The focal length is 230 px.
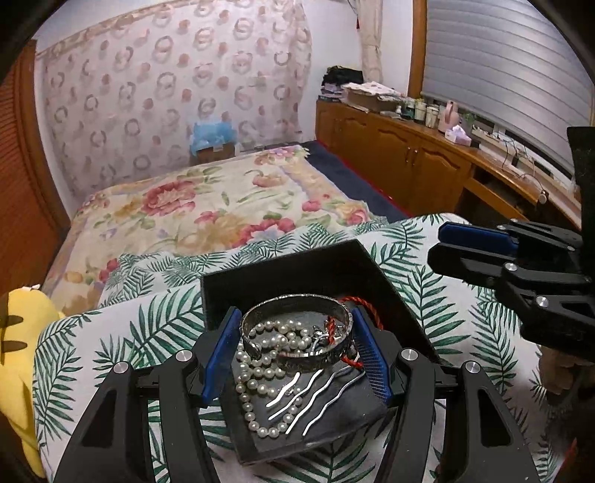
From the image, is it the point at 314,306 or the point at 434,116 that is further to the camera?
the point at 434,116

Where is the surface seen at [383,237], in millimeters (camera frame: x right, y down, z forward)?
(108, -20, 272)

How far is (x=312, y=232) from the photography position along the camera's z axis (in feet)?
2.103

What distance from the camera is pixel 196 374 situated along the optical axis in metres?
0.068

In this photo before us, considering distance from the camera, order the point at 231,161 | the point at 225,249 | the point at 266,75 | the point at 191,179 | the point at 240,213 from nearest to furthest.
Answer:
the point at 225,249 < the point at 240,213 < the point at 191,179 < the point at 231,161 < the point at 266,75

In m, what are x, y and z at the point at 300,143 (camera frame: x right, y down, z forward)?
(0.021, -0.685, 1.322)

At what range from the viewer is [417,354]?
7.3cm

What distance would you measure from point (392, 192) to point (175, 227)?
4.439 feet

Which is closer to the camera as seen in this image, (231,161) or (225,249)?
(225,249)

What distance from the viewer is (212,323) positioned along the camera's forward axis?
0.135 meters

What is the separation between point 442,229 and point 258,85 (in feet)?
6.534

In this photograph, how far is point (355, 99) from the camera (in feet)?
4.662

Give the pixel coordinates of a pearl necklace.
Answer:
[260, 372]

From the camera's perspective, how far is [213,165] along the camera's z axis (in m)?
1.111

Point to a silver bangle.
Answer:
(296, 331)

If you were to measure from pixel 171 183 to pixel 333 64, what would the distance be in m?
1.810

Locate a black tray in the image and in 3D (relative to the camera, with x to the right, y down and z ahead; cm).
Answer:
(279, 275), at (-1.4, 1.7, 17.3)

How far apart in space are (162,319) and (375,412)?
0.654 ft

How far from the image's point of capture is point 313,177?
1.024 metres

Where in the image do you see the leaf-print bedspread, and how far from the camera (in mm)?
(112,334), 161 mm

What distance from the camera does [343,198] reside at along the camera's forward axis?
2.878ft
